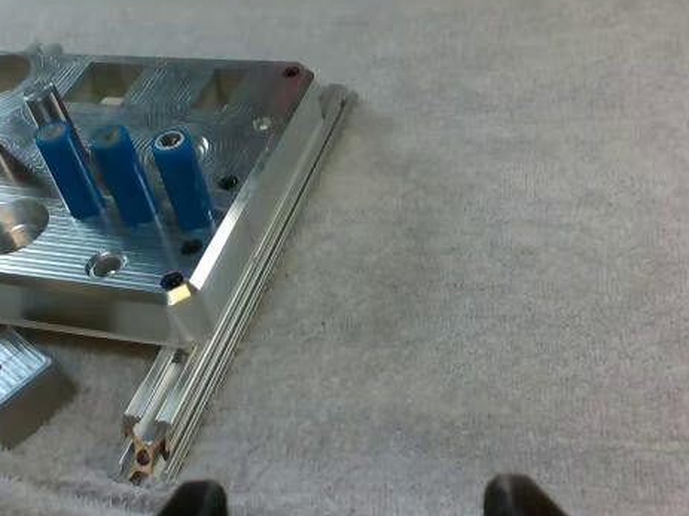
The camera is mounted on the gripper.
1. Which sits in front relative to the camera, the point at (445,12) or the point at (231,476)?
point at (231,476)
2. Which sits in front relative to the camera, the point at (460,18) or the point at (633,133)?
point at (633,133)
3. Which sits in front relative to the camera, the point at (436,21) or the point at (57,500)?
point at (57,500)
